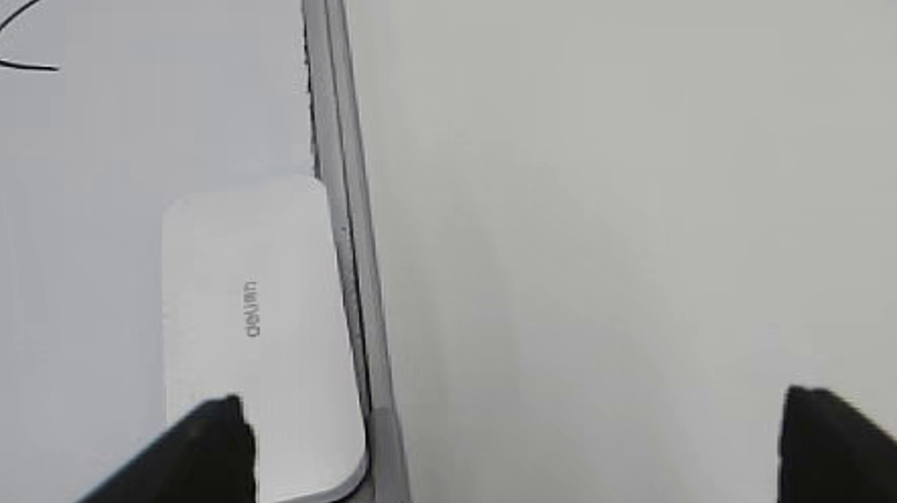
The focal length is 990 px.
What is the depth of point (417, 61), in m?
0.47
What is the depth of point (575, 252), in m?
0.40
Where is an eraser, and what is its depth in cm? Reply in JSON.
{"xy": [260, 341], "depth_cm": 35.8}
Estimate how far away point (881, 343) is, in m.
0.38
